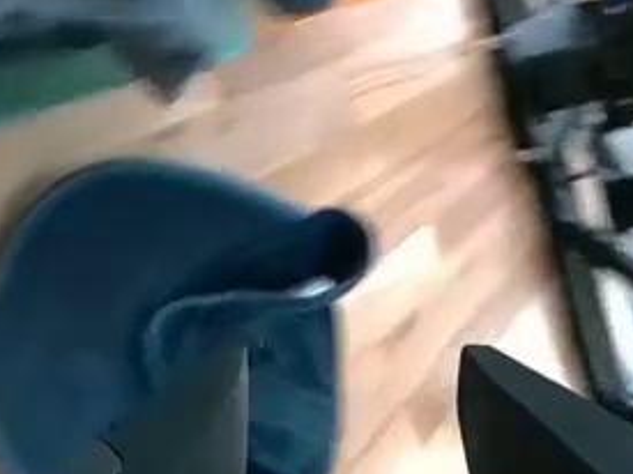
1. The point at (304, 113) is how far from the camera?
approx. 45.3 cm
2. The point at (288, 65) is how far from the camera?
approx. 44.6 cm
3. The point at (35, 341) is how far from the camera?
approx. 28.3 cm
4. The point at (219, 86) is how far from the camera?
approx. 39.6 cm
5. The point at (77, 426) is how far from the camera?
approx. 28.2 cm
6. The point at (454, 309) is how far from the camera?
approx. 57.3 cm
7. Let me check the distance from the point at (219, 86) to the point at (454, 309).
approx. 27.2 cm
